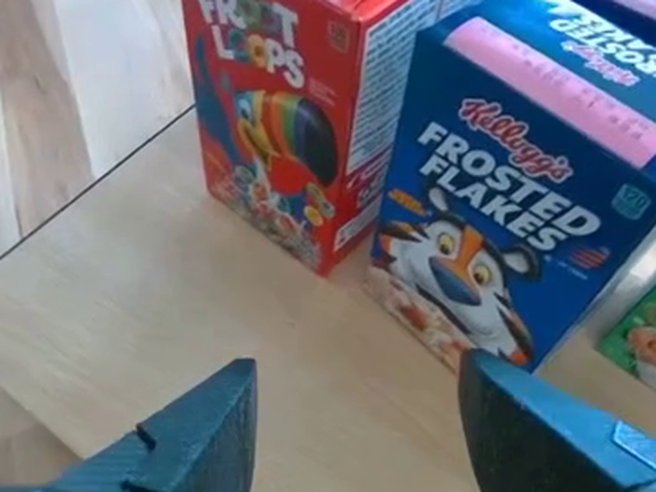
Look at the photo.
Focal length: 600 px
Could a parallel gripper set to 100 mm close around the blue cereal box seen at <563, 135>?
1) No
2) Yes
2
